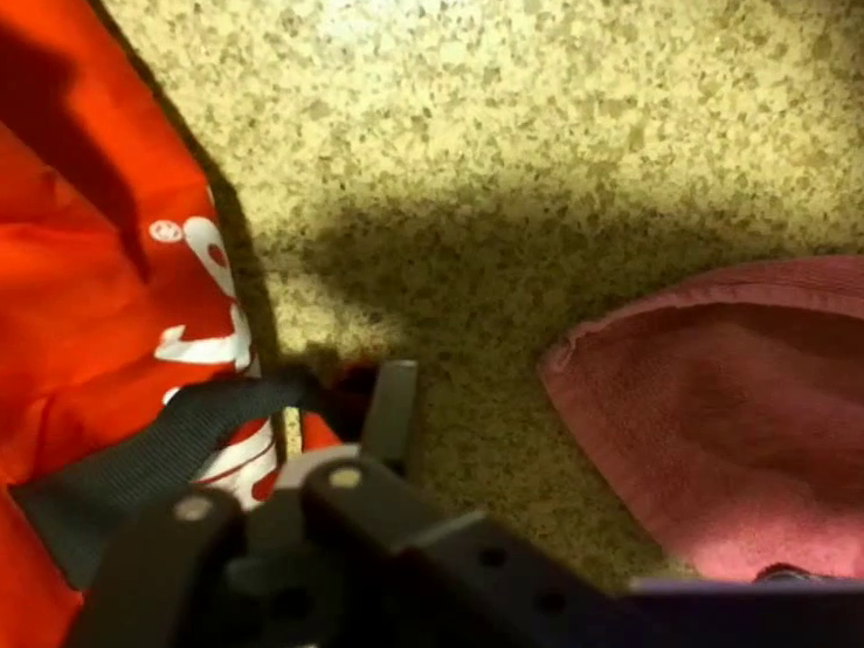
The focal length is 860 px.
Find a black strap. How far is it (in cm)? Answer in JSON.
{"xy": [80, 502], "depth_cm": 22.7}
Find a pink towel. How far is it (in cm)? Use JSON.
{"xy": [719, 388], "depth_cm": 35.4}
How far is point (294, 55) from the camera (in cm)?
30.6
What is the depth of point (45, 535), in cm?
22.7
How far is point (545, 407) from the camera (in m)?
0.358
